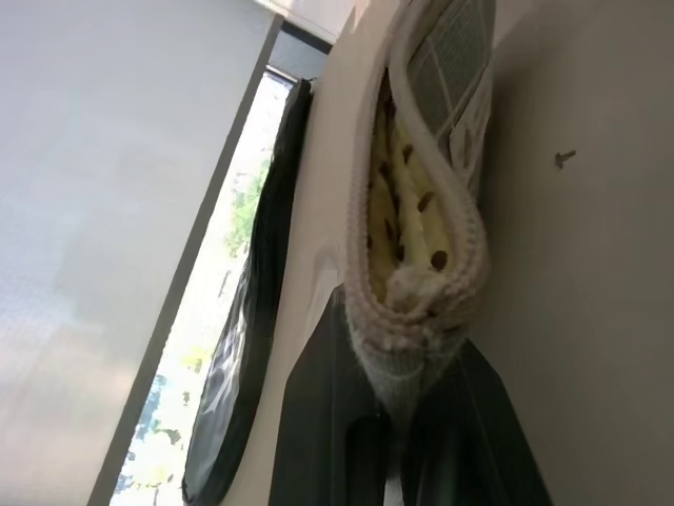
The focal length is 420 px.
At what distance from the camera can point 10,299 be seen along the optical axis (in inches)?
28.13

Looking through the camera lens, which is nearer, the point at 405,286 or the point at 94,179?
the point at 405,286

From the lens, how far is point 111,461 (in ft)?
2.26

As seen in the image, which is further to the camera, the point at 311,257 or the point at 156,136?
the point at 156,136

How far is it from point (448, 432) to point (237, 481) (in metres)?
0.38

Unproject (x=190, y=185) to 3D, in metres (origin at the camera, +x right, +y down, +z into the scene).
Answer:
(-0.331, -0.161, 0.933)

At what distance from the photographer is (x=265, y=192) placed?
1.792 ft

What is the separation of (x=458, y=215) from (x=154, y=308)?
84.7cm

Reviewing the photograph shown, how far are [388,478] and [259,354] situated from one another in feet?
1.18

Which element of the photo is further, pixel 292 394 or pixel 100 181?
pixel 100 181

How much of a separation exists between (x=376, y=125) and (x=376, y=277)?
0.04m

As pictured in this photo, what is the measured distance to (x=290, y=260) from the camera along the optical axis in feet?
1.54

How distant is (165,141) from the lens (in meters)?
0.94

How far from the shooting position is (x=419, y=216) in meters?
0.07

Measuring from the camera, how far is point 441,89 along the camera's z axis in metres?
0.11

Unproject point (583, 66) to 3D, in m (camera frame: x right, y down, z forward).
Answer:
(0.089, -0.068, 0.147)

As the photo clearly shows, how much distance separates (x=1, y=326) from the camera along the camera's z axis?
698mm

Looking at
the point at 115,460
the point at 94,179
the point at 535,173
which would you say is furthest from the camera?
the point at 94,179

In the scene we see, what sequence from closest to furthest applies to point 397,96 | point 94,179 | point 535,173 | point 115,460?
point 397,96 → point 535,173 → point 115,460 → point 94,179

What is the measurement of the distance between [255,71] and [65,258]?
689 mm

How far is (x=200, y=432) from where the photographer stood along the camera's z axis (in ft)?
1.58

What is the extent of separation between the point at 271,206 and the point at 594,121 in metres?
0.43

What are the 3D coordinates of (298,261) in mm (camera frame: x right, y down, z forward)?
(-40, 6, 434)
